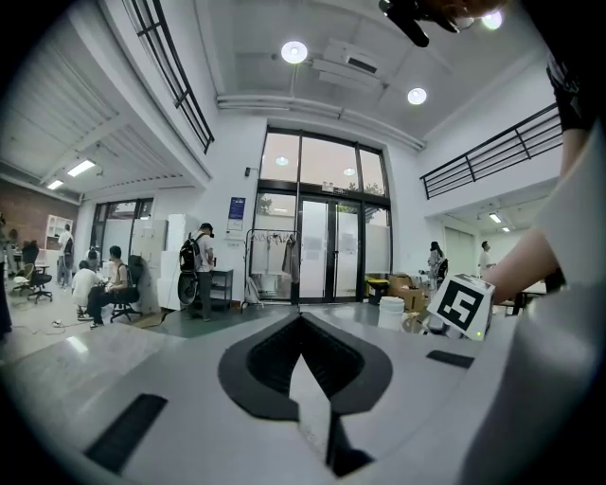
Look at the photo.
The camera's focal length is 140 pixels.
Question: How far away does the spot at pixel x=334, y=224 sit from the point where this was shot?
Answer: 3.19m

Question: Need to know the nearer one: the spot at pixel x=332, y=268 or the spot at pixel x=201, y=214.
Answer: The spot at pixel x=201, y=214

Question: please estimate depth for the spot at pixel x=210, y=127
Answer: 2.47m

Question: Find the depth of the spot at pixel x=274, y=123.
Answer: 3.07m

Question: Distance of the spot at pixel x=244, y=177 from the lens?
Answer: 2.69m

